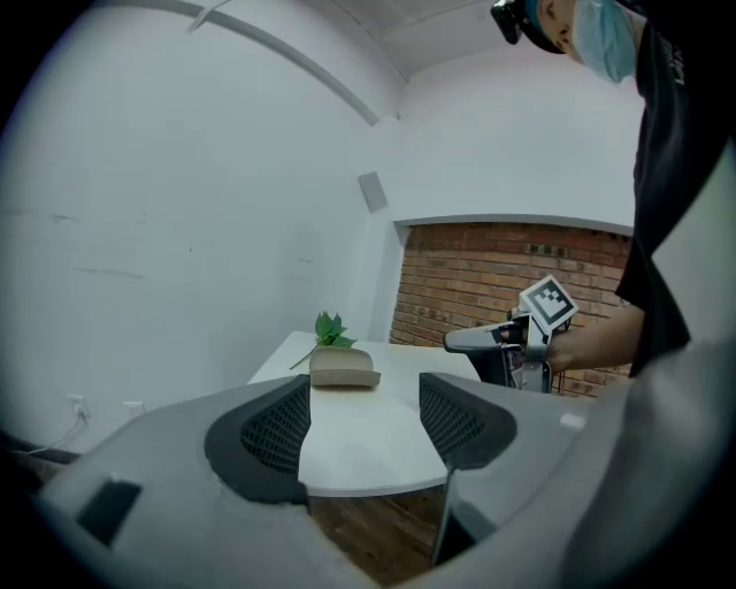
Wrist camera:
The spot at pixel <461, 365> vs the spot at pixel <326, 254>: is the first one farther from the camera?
no
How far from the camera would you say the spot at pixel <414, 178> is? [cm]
91.8
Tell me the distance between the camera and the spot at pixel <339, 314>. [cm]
97.1
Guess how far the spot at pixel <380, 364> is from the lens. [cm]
54.6
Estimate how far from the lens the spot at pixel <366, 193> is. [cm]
97.3
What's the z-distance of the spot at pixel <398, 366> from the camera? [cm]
54.9
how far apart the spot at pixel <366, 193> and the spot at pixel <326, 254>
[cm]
47.0
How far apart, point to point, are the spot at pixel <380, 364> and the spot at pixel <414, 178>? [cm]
101.8
